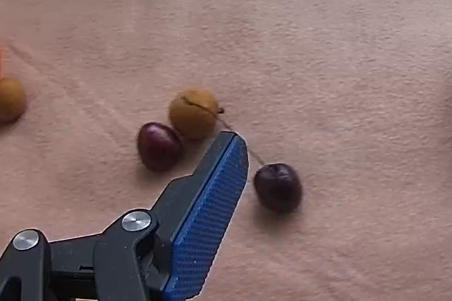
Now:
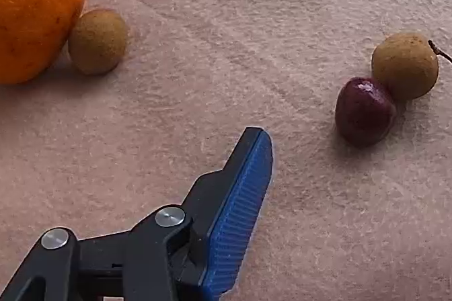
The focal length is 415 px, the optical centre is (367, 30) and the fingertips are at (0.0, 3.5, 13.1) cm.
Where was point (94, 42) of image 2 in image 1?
[3, 100]
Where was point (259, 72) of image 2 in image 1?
[100, 119]
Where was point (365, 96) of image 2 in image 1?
[151, 136]
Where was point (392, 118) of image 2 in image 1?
[172, 152]
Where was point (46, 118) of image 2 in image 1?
out of view
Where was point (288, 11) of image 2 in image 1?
[129, 74]
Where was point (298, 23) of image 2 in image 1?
[133, 82]
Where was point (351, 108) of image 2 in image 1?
[146, 145]
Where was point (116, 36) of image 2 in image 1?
[17, 96]
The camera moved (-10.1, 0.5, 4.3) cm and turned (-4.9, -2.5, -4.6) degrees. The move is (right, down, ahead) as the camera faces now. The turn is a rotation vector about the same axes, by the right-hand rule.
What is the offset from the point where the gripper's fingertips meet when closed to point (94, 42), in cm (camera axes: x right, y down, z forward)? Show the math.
Match in image 1: (3, 100)
Lens distortion: too large to triangulate
Depth by eye ≈ 13.6 cm
Right of the camera ≈ -10.6 cm
Down from the camera ≈ 0.5 cm
From the fingertips = (right, down, depth) - fingertips = (-10.6, 0.5, 13.6) - (0.0, 3.5, 13.1) = (-10.6, -3.0, 0.5) cm
Between the fingers? no
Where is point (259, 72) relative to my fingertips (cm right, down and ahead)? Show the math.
Match in image 1: (100, 119)
Lens distortion: too large to triangulate
Depth by eye ≈ 16.1 cm
Right of the camera = (x - centre x) · depth / focal length = (259 - 367) · 16.1 / 415 = -4.2 cm
Down from the camera = (y - centre y) · depth / focal length = (72 - 30) · 16.1 / 415 = 1.6 cm
From the fingertips = (right, down, depth) - fingertips = (-4.2, 1.6, 16.1) - (0.0, 3.5, 13.1) = (-4.2, -1.9, 3.0) cm
Between the fingers? no
